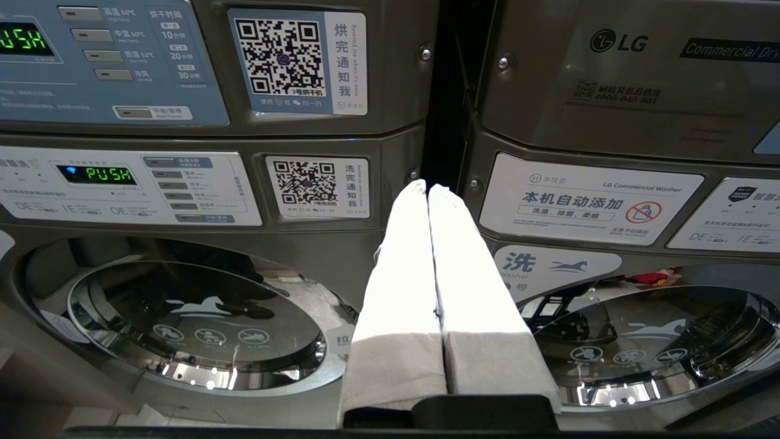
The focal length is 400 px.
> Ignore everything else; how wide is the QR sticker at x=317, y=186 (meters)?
0.100 m
